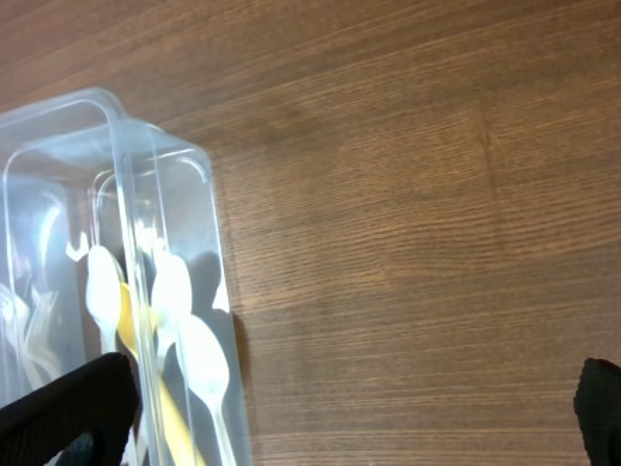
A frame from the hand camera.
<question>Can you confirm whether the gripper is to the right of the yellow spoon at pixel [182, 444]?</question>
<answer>yes</answer>
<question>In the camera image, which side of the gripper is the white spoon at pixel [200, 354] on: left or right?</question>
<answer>left</answer>
